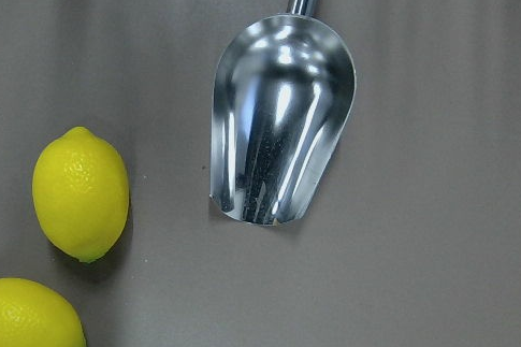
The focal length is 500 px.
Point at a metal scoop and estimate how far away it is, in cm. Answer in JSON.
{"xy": [284, 84], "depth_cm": 34.7}
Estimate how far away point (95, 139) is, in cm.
34.1
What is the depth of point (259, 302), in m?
0.377
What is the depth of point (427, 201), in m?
0.378
